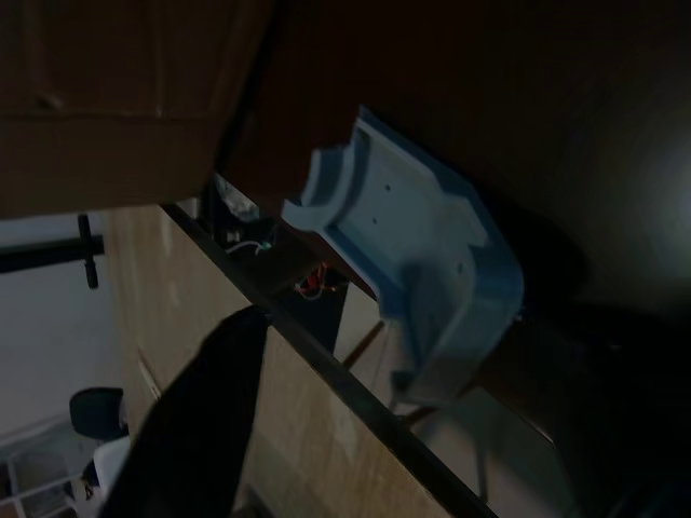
What depth would a depth sensor at the camera report for the pale blue-white plastic plate at (411, 270), in m?
Answer:
0.140 m
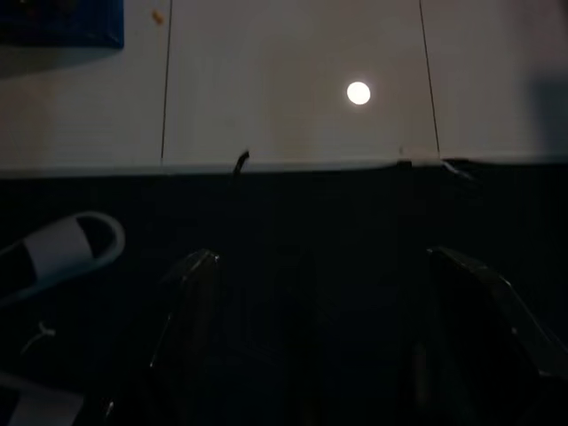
What depth would a depth sensor at the camera report for the tiny orange scrap at (156, 15), in m?
Answer:
0.722 m
